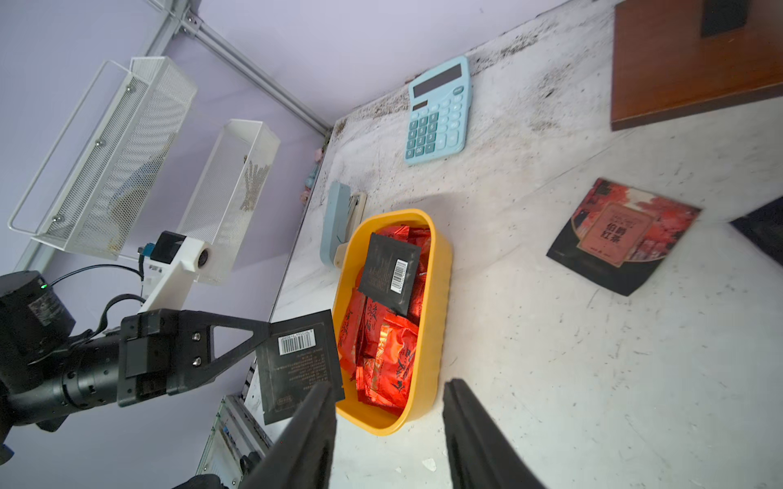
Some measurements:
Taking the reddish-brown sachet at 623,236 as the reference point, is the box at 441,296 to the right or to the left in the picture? Left
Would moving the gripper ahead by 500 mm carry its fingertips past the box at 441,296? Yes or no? Yes
